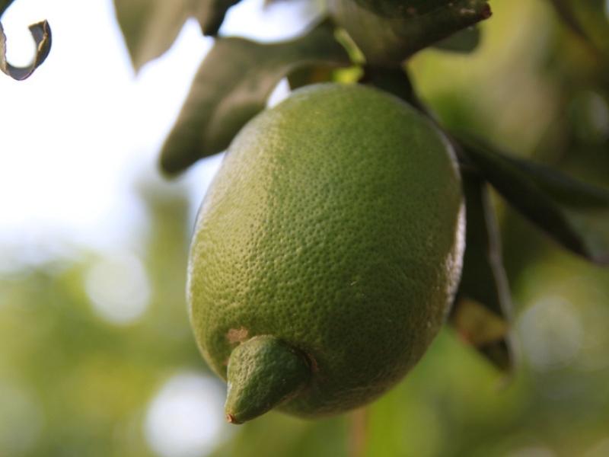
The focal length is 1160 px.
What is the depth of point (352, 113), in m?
0.265
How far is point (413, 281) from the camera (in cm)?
24.9
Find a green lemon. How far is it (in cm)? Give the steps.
Position in the image: (324, 253)
Opposite edges: (263, 413), (384, 93)
Apparent span = sqrt((384 - 263)^2 + (413 - 93)^2) = 342 px
True span ≈ 7.4 cm
Depth = focal length * true span / apparent span = 1160 * 7.4 / 342 = 25.1 cm
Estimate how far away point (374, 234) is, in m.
0.245
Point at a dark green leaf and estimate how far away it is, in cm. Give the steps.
Position in the image: (483, 280)
Opposite edges: (473, 174), (494, 364)
Apparent span = sqrt((494 - 473)^2 + (364 - 174)^2) = 191 px
True span ≈ 5.0 cm
Depth = focal length * true span / apparent span = 1160 * 5.0 / 191 = 30.4 cm
